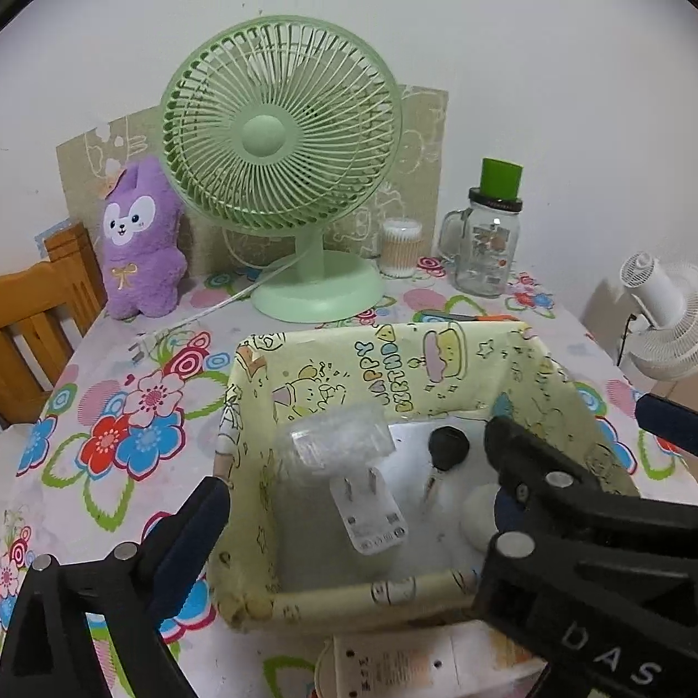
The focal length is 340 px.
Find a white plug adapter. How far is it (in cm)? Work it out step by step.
Location: (371, 511)
Edge pixels: (342, 521), (394, 500)
Span in the image = sqrt((394 - 342)**2 + (521 - 500)**2) = 56 px
Physical span ~ 2.7 cm
Distance = focal length * physical span / span in the image = 340 * 2.7 / 56 = 16.4 cm
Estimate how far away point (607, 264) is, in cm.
59.5
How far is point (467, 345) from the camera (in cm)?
22.0
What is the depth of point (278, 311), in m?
0.382
